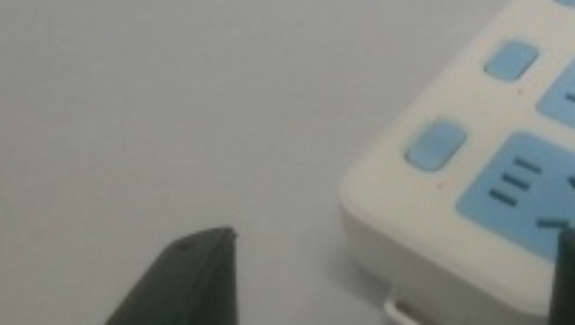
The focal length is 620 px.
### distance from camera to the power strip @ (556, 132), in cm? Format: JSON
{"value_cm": 16.6}

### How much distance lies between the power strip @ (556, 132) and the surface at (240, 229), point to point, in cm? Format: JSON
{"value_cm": 10.1}

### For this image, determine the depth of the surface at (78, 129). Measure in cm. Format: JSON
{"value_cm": 24.7}

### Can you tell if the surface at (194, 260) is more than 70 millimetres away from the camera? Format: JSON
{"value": true}

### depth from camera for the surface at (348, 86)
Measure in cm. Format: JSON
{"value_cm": 23.8}

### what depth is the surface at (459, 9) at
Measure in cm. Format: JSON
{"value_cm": 25.6}

